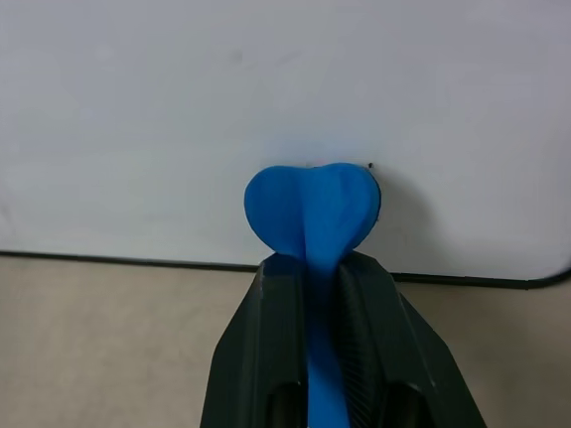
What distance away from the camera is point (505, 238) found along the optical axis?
0.115m

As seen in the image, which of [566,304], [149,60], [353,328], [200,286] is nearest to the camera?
[353,328]

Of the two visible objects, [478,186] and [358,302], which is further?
[478,186]

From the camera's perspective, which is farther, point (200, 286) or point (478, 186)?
point (200, 286)

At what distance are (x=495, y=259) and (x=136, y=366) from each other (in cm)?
13.1

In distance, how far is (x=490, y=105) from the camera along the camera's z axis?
0.089 metres

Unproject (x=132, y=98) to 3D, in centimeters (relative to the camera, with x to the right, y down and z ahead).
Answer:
(-4.1, -3.1, 10.2)

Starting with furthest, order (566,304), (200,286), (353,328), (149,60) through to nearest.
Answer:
(200,286)
(566,304)
(149,60)
(353,328)

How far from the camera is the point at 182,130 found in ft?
0.351

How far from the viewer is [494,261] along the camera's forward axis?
0.122m

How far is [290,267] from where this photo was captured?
8.3cm

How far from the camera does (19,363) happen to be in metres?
0.155

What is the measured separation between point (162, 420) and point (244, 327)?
9.5cm

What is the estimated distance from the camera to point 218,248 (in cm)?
14.5

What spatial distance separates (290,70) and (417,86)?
0.094ft

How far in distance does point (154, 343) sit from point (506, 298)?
0.124m

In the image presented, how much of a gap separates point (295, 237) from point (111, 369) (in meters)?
0.104

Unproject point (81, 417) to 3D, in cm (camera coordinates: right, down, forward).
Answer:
(-7.7, 7.7, 14.3)

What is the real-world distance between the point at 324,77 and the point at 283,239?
0.126ft

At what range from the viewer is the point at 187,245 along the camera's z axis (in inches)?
5.78

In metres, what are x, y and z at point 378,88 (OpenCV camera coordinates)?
(0.021, -0.028, 0.090)

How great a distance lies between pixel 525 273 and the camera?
12.5 centimetres

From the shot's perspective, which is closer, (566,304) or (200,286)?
(566,304)
